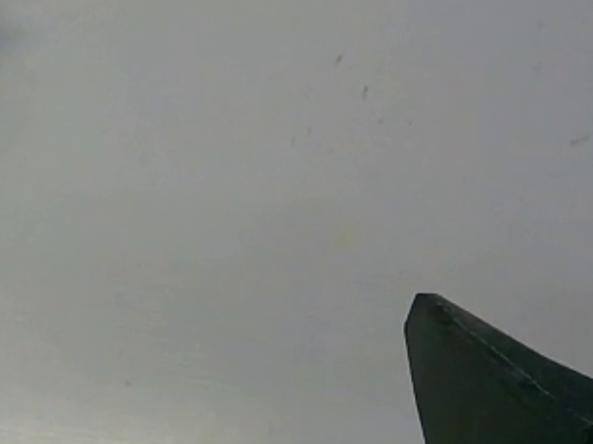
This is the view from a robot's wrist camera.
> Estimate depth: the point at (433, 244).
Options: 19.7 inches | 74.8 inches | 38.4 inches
19.7 inches
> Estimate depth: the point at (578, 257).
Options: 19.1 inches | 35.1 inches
19.1 inches
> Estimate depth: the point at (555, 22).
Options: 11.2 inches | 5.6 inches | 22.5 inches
22.5 inches
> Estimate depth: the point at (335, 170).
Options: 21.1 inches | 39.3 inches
21.1 inches
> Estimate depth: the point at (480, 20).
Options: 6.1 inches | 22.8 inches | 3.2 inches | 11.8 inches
22.8 inches
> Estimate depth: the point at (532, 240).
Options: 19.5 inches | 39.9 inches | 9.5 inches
19.5 inches
